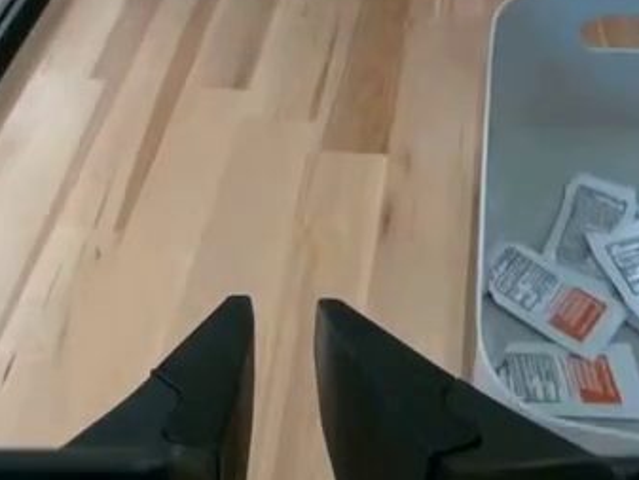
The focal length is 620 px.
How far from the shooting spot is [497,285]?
0.288 m

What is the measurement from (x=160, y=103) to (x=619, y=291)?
0.889 feet

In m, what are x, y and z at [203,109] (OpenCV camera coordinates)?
(-0.072, -0.081, 0.374)

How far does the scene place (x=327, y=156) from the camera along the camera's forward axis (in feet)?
1.135

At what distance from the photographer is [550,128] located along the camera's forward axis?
1.109 ft

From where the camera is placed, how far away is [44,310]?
0.303 m

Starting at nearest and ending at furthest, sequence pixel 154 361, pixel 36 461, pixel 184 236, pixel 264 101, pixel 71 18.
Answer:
pixel 36 461
pixel 154 361
pixel 184 236
pixel 264 101
pixel 71 18

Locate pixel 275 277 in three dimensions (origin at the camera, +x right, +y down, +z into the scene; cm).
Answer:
(-2.2, 1.9, 30.6)

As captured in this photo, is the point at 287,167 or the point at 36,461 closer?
the point at 36,461

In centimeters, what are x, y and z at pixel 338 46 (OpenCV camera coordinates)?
(1.1, -12.4, 39.5)

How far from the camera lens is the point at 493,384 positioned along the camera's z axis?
0.632 feet

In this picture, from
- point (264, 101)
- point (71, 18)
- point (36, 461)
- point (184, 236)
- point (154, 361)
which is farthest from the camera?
point (71, 18)

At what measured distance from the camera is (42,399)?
0.908 ft

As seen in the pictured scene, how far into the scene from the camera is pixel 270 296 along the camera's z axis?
30.0 cm

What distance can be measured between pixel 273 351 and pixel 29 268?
14.5cm

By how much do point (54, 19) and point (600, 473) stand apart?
1.600 ft

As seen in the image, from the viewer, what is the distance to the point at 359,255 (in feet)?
1.015

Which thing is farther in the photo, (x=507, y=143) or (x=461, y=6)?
(x=461, y=6)

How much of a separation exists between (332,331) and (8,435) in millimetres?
241

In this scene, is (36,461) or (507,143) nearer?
(36,461)

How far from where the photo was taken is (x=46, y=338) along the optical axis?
0.294m

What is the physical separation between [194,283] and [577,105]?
21.3cm

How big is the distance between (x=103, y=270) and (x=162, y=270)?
3.3 cm
